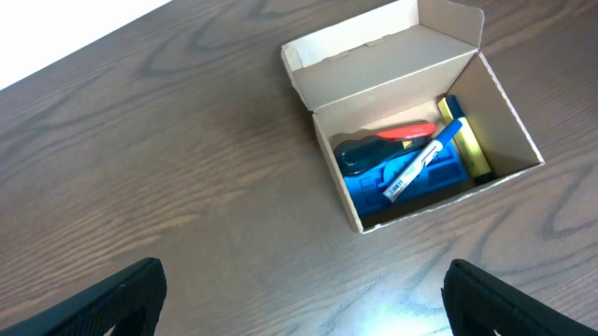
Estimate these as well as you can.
(1) Which has more distance from the camera: point (97, 272) or point (97, 56)?
a. point (97, 56)
b. point (97, 272)
Solution: a.
(2) Which has more distance from the camera: point (4, 160) or point (175, 284)?
a. point (4, 160)
b. point (175, 284)
Solution: a.
(3) Which has more distance from the camera: point (229, 103) or point (401, 101)?
a. point (401, 101)
b. point (229, 103)
Solution: b.
(4) What's the camera depth reading for point (147, 185)?
a. 22.4 centimetres
b. 43.2 centimetres
Solution: b.
(5) Please give distance of point (4, 160) from point (97, 272).
a. 38.9 centimetres
b. 15.4 centimetres
c. 24.5 centimetres
Solution: c.
(6) distance point (175, 284) and point (147, 185)
a. 14.4 centimetres
b. 20.3 centimetres
c. 7.2 centimetres
d. 10.2 centimetres
Solution: a.
(7) How far apart are point (97, 56) and point (401, 101) in real space, point to point?
a. 30.2 centimetres
b. 48.1 centimetres
Solution: b.
